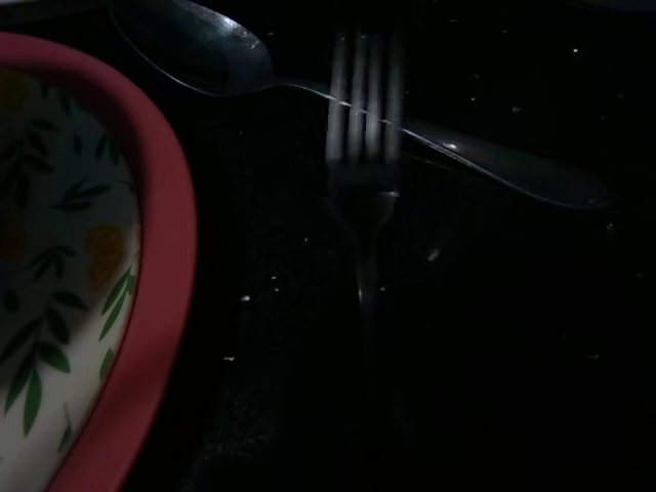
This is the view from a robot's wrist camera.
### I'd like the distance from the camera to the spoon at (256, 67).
0.165 m

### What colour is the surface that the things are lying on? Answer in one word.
Black

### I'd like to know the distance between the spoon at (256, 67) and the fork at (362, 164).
0.064 m

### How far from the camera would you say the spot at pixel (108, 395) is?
0.093 m

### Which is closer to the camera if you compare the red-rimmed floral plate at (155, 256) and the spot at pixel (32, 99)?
the red-rimmed floral plate at (155, 256)

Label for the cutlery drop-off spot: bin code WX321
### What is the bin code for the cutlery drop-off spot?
It is WX321.

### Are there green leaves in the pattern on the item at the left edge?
Yes, it has green leaves on it.

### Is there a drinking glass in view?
No, there isn't.

